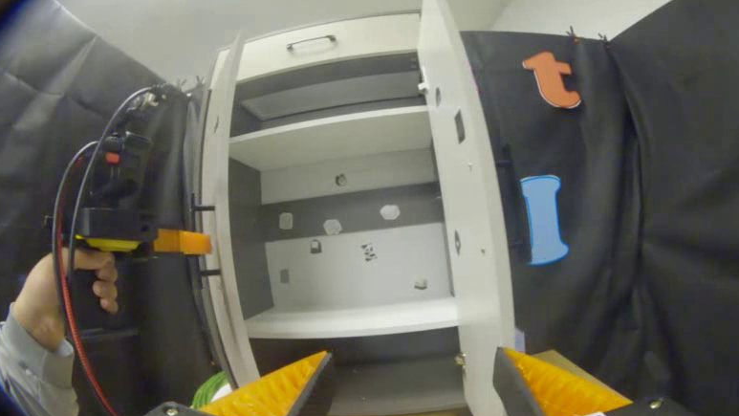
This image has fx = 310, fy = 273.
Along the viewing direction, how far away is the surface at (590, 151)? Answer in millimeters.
Maybe 839 millimeters.
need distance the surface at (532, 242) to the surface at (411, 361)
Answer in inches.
Looks like 22.1 inches.
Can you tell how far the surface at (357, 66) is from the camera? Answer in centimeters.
It's roughly 63.3 centimeters from the lens.
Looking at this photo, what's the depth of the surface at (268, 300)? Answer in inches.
32.1 inches, roughly.
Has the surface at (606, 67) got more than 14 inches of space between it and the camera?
Yes
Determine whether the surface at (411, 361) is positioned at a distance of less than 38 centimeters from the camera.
No
